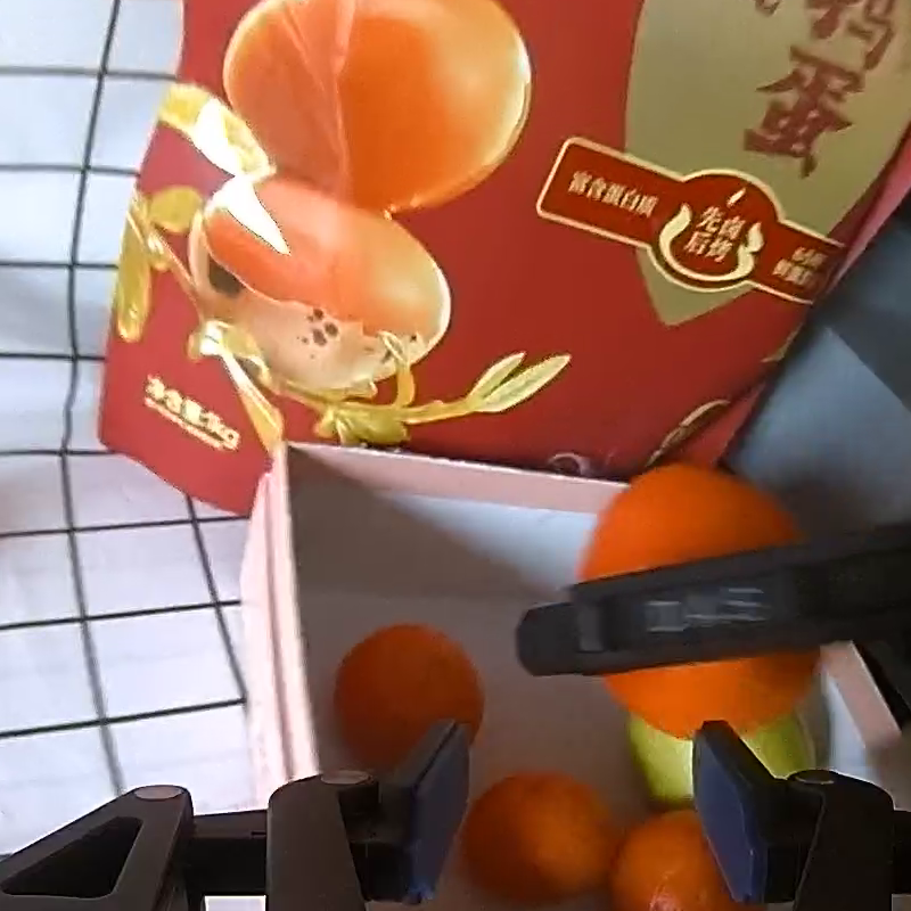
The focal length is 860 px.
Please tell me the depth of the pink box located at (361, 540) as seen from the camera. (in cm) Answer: About 27.1 cm
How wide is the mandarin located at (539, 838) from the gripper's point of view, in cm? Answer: About 4.3 cm
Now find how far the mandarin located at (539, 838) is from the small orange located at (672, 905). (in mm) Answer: About 44 mm
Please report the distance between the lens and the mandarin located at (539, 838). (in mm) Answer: About 221 mm
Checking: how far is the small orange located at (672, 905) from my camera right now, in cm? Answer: About 22.5 cm
